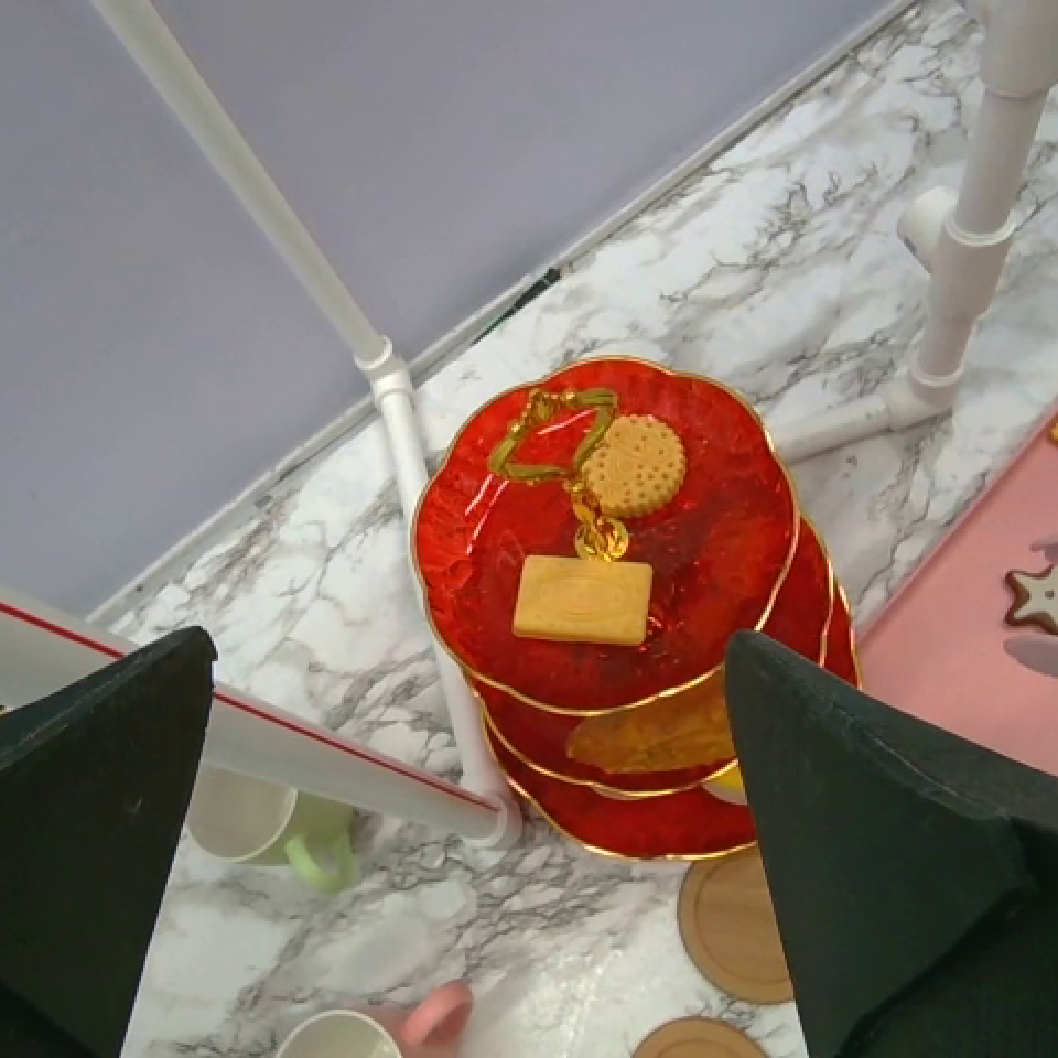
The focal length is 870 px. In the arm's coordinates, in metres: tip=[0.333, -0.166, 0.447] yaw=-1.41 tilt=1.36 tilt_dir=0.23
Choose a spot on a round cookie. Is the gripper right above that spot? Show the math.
Round cookie: pixel (633, 472)
Spot straight below the gripper: (699, 883)
Error right in the image ≈ 0.009 m, ignoring height (the point only appears left of the landing spot because of the viewpoint)
Error up in the image ≈ 0.147 m
Image right, in the arm's axes = (cos(yaw), sin(yaw)) = (cos(-1.41), sin(-1.41)) = (0.160, -0.987)
Image up, in the arm's axes = (-sin(yaw), cos(yaw)) = (0.987, 0.160)
Move = error right × image right + error up × image up = 0.009 × (0.160, -0.987) + 0.147 × (0.987, 0.160) = (0.147, 0.015) m
New position = tip + move = (0.333, -0.166) + (0.147, 0.015) = (0.480, -0.151) m
Distance to move = √(0.147² + 0.015²) = 0.148 m
Lined up (within 0.02 m)? 0.148 ≥ 0.02, so no
